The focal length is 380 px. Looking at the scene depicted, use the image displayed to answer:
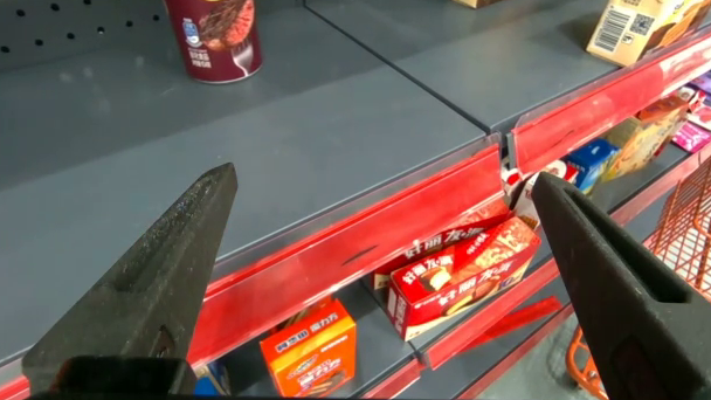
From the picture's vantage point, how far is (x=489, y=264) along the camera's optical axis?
0.556m

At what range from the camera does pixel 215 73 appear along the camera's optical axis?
0.301m

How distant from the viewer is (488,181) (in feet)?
0.890

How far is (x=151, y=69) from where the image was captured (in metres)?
0.326

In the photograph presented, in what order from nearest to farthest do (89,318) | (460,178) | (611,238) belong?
1. (89,318)
2. (611,238)
3. (460,178)

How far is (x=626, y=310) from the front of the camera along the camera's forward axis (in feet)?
0.272

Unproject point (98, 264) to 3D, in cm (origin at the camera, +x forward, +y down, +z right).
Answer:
(19.1, 3.2, -12.9)

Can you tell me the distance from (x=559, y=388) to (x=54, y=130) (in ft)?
3.949

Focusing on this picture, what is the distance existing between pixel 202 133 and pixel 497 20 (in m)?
0.325

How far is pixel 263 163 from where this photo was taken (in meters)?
0.246

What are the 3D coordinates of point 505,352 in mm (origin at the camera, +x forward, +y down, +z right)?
(983, 389, 381)

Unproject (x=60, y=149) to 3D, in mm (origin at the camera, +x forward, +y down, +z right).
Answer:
(254, -34, -197)

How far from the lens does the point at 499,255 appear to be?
566mm

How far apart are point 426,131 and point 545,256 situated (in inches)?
21.23

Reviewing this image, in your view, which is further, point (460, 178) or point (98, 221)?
point (460, 178)

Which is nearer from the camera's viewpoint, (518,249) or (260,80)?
(260,80)

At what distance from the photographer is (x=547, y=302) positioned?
3.515 ft

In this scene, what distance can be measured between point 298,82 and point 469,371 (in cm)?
87.8

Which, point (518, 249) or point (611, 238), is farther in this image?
point (518, 249)

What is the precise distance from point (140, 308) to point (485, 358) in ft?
3.407

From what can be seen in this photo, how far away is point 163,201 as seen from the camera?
221 mm

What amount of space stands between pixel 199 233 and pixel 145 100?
0.247 metres

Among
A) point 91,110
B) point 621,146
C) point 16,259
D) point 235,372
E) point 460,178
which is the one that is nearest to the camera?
point 16,259
